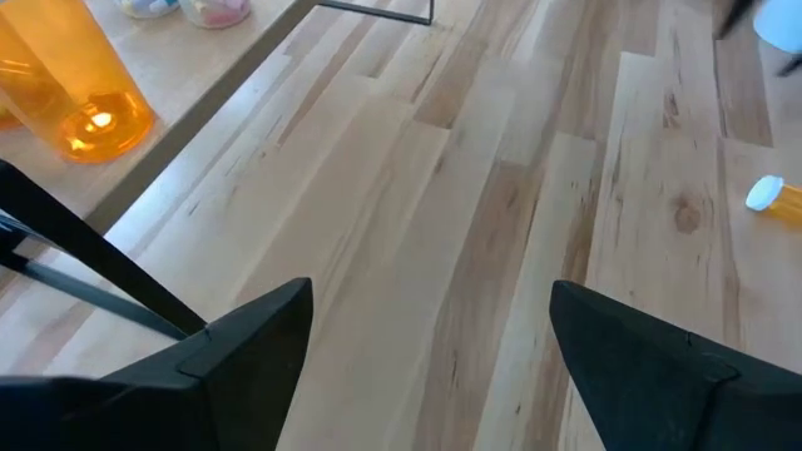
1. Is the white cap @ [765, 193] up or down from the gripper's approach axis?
down
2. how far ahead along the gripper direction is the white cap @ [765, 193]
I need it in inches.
7.8
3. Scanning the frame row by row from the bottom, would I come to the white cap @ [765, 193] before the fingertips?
no
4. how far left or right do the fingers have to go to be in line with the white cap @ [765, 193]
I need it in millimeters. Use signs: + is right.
262
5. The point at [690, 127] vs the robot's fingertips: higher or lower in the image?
higher
